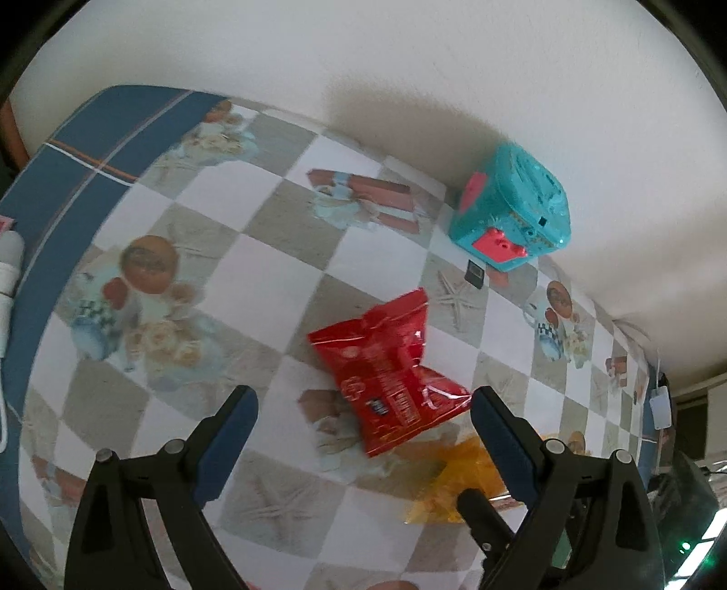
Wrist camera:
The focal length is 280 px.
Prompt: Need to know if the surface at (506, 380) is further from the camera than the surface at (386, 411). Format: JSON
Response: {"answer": true}

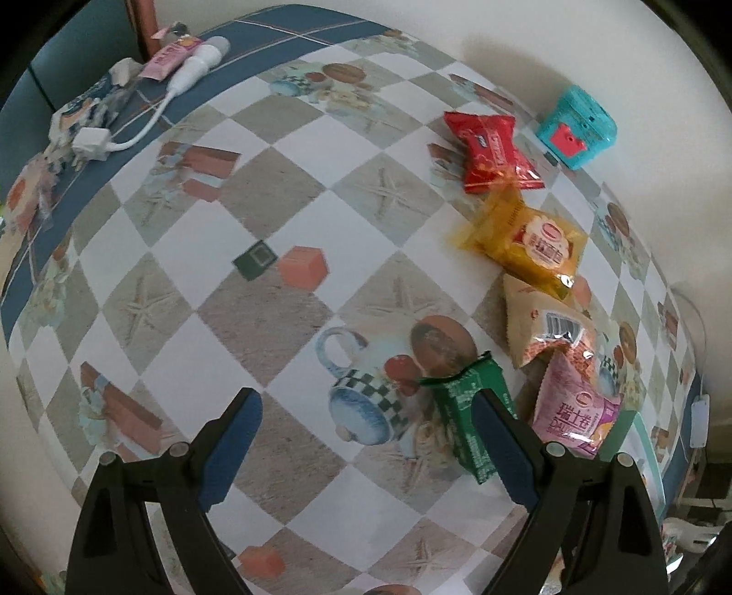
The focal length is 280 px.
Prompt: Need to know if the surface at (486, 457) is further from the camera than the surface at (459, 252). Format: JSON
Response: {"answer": false}

